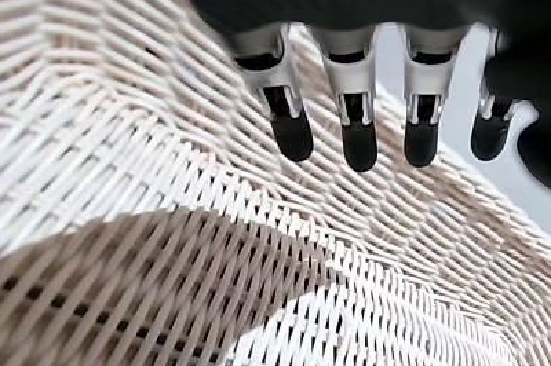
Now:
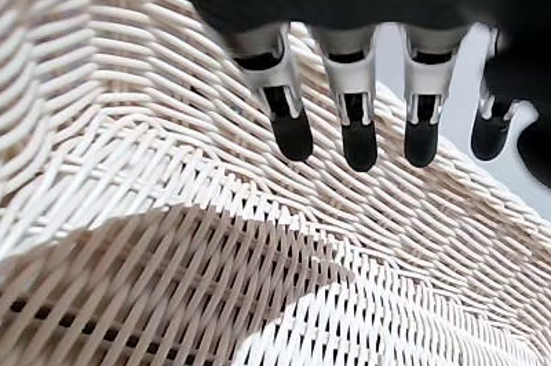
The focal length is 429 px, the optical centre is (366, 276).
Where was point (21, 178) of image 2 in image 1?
out of view
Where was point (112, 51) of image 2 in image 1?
[60, 4]
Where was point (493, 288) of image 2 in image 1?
[466, 277]
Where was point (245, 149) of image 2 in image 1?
[204, 117]
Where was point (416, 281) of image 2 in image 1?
[385, 266]
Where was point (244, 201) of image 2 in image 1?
[202, 172]
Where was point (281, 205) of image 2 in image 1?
[243, 180]
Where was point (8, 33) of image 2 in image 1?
out of view
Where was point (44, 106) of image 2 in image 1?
out of view
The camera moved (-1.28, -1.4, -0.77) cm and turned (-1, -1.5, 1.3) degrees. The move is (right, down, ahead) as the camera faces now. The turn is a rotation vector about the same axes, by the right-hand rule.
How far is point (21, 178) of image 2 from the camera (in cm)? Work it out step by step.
Match in image 1: out of view, so can't triangulate
Depth by eye ≈ 14.4 cm
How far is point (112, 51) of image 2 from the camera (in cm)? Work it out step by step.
Match in image 1: (60, 4)
Lens distortion: small
Corrected for the turn = (60, 4) rotated by (1, 1.5, -1.3) degrees = (67, 5)
Shift in y = 5 − 51 = -46 px
Pixels from centre = 5 − 276 = -271 px
Depth = (focal length × move down − pixels from centre × move ahead) / shift = (429 × (-1.4) − (-271) × (-0.77)) / (-46) = (-600.6 − 208.67) / (-46) = -809.27 / (-46) = 17.6 cm
